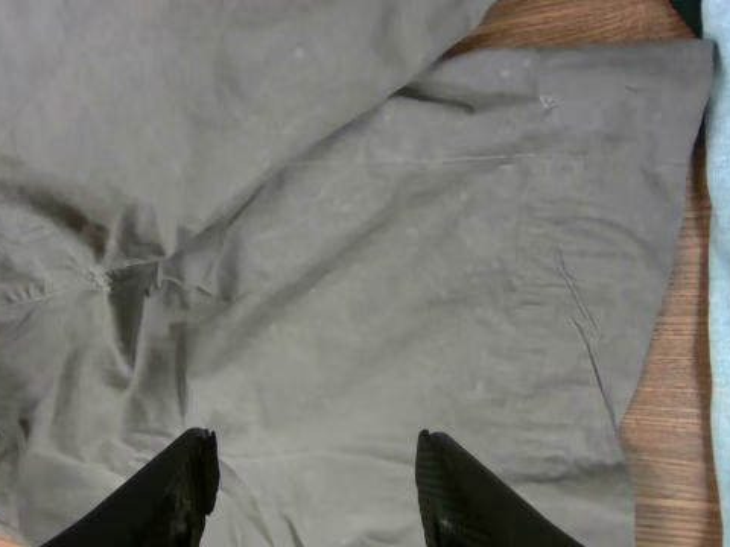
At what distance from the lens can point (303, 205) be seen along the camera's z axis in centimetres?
25.3

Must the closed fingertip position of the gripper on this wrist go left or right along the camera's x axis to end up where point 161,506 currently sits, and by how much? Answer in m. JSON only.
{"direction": "left", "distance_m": 0.018}

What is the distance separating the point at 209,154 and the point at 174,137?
0.89 inches

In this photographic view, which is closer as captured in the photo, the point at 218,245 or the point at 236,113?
the point at 236,113

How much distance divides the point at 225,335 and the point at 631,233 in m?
0.210

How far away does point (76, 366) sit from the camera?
31.1 centimetres

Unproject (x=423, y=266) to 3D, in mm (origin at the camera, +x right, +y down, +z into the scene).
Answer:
(29, -3, 251)

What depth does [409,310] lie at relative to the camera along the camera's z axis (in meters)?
0.258

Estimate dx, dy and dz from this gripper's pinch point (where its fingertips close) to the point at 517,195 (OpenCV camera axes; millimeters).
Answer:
(78, -70, 137)

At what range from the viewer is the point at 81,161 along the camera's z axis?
0.272 metres

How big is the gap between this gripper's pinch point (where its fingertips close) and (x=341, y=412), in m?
0.191

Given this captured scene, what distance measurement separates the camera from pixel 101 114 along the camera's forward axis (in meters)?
0.261

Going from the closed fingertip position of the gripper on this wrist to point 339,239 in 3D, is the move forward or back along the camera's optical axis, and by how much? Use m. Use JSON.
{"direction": "forward", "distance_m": 0.161}

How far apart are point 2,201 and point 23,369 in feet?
0.390

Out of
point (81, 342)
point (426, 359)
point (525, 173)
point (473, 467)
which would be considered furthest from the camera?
point (81, 342)

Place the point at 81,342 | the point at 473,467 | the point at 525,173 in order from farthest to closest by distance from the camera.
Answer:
the point at 81,342 > the point at 525,173 > the point at 473,467

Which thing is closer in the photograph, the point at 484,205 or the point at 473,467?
the point at 473,467

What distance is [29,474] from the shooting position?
0.334 metres

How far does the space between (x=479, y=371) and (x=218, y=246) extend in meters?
0.154

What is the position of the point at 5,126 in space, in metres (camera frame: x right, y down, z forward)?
(-0.221, -0.091, 0.281)

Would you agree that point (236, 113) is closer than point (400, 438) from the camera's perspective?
Yes

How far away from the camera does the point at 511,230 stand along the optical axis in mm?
236

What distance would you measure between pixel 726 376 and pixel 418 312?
132 mm

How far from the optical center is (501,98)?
0.223 meters

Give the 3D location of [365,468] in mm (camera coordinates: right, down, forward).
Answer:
(0, 113, 285)

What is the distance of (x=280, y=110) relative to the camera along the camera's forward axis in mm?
237

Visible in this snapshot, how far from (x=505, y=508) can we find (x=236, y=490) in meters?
0.283
